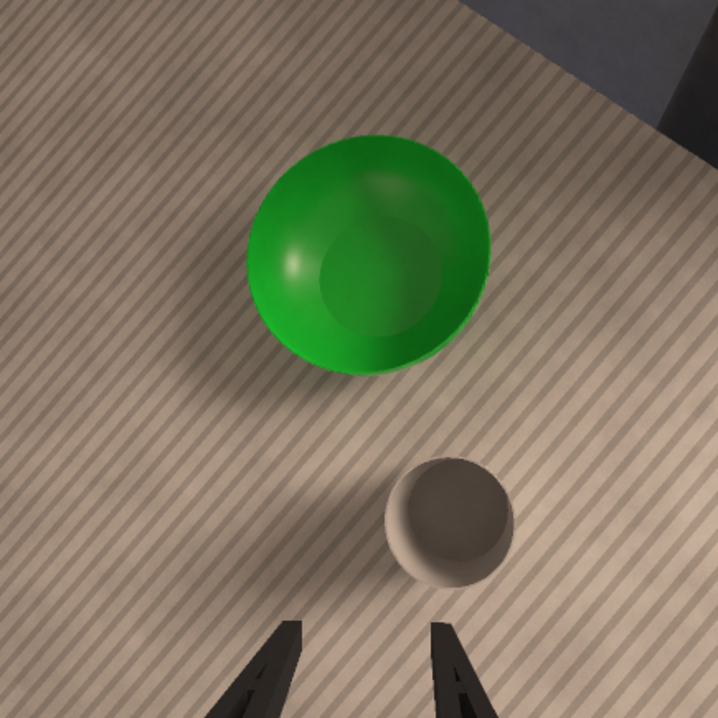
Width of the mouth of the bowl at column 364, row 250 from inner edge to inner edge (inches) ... 6.3
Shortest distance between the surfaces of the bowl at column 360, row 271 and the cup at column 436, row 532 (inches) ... 2.4
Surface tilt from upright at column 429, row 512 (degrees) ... 90
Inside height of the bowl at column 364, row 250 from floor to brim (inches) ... 2.0
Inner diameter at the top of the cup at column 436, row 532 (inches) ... 2.7
